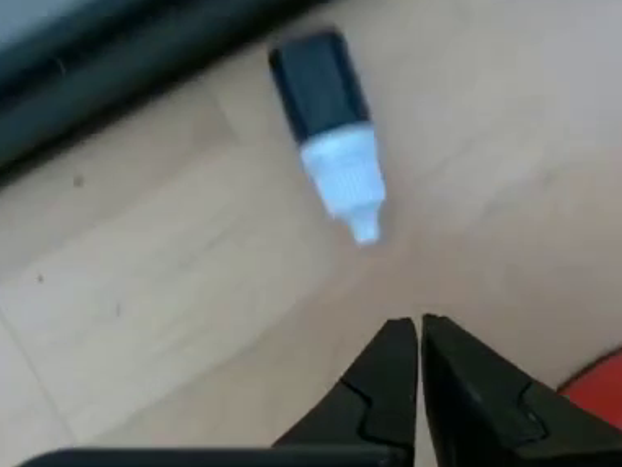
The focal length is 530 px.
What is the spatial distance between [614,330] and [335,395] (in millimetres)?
90

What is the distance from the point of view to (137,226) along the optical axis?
13.4 cm

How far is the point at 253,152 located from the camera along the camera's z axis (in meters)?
0.131

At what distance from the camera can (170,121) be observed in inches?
5.23

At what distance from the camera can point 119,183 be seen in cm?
13.4

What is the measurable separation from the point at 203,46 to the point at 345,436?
0.098m

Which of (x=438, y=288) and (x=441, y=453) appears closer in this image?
(x=441, y=453)

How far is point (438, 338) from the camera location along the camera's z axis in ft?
0.293

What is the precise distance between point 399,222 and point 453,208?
14 mm

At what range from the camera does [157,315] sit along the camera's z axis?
13.5 cm

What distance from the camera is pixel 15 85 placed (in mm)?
126

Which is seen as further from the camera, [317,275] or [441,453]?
[317,275]

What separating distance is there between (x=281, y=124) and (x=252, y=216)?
23 mm

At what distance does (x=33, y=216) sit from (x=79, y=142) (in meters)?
0.021

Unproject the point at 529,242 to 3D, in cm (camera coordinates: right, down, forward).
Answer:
(5.4, 0.2, 12.5)

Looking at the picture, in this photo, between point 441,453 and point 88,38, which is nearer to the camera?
point 441,453

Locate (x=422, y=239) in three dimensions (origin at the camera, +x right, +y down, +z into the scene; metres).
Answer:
(0.027, 0.001, 0.127)

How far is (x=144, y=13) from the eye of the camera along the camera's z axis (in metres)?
0.122

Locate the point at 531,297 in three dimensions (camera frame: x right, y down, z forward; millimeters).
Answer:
(55, 16, 126)

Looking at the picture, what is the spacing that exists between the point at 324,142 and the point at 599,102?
6.9 cm

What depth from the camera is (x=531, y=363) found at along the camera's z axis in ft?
0.411
